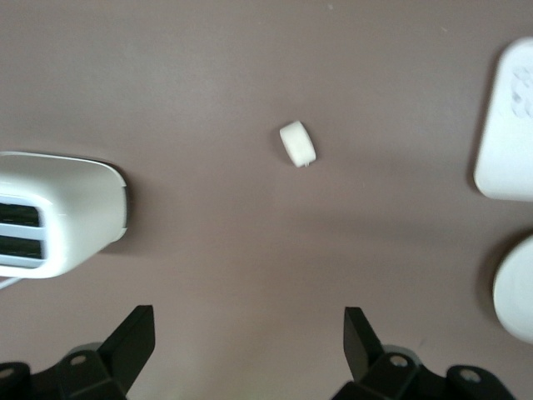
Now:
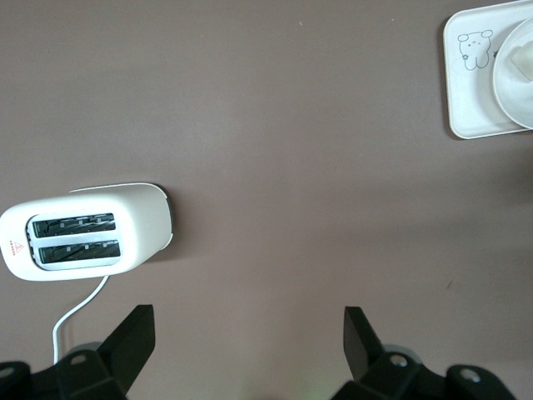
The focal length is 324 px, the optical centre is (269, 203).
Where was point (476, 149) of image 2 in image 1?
[495, 208]
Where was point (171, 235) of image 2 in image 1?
[124, 230]
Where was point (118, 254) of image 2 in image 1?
[42, 256]
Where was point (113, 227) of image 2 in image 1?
[38, 223]
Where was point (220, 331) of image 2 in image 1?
[162, 341]
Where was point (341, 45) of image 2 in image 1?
[374, 47]
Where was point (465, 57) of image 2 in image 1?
[517, 99]
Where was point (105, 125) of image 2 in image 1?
[60, 79]
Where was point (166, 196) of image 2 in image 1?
[123, 183]
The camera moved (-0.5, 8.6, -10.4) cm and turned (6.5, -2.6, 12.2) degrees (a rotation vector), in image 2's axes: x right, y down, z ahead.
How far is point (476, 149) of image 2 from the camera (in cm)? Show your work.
In image 1: (495, 208)
Lens distortion: small
Corrected for the turn = (495, 208) rotated by (-6.5, 2.6, -12.2) degrees = (517, 194)
Shift in y = 194 - 149 = 45 px
Pixels from centre = 194 - 203 = -9 px
Depth = (focal length * move down - pixels from centre * move ahead) / shift = (324 * 8.6 - (-9) * (-10.4)) / 45 = (2786.4 - 93.6) / 45 = 2692.8 / 45 = 59.8 cm
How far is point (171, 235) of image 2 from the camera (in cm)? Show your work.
In image 1: (124, 230)
Lens distortion: small
Corrected for the turn = (124, 230) rotated by (-6.5, 2.6, -12.2) degrees = (151, 295)
Shift in y = 295 - 235 = 60 px
Pixels from centre = 295 - 203 = 92 px
Depth = (focal length * move down - pixels from centre * move ahead) / shift = (324 * 8.6 - 92 * (-10.4)) / 60 = (2786.4 - (-956.8)) / 60 = 3743.2 / 60 = 62.4 cm
